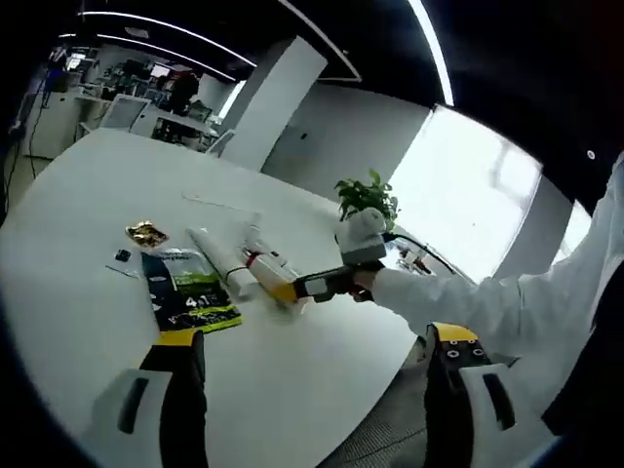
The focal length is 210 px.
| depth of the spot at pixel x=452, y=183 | 2.08 m |
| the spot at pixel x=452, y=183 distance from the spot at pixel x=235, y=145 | 2.99 m |
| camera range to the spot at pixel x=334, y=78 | 3.22 m |
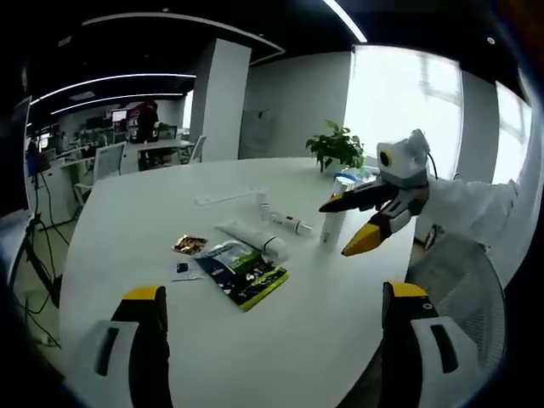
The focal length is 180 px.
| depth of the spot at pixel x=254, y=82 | 3.53 m |
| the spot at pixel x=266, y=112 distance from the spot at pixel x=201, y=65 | 1.67 m |
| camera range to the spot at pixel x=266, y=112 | 3.35 m |
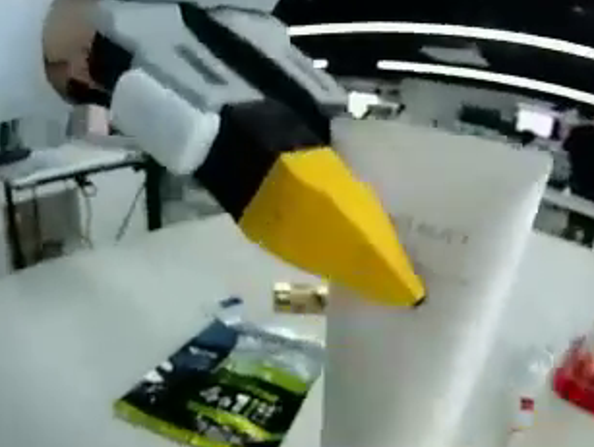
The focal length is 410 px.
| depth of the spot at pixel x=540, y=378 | 0.28 m |
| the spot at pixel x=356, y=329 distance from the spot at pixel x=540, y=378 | 0.26 m |
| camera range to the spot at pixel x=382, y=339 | 0.11 m |
